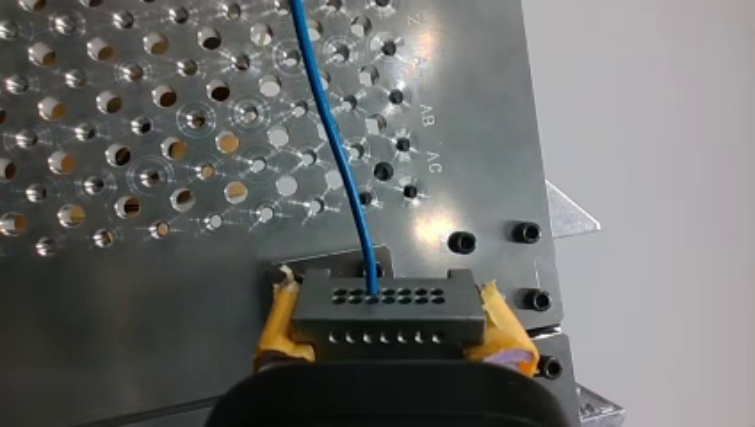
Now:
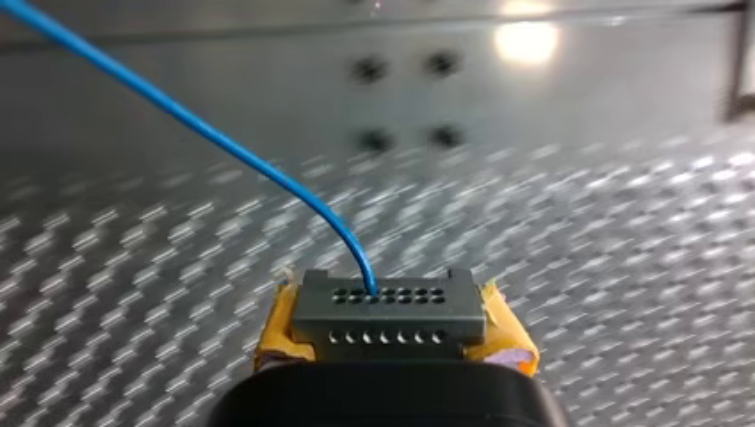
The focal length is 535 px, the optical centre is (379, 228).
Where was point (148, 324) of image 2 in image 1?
out of view
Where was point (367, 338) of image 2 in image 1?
moved
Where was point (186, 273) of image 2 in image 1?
out of view
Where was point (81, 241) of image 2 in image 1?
out of view
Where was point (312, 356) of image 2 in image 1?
moved
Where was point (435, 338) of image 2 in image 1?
moved
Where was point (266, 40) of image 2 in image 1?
out of view
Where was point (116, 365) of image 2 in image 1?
out of view
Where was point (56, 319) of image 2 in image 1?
out of view
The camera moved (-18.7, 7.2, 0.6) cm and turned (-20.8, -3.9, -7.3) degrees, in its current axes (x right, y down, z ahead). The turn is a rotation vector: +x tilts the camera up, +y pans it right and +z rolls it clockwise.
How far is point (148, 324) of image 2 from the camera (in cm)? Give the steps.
In image 1: out of view, so can't triangulate
Depth ≈ 24.9 cm
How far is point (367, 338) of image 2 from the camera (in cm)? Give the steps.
In image 1: it moved, so can't triangulate
Depth ≈ 11.5 cm
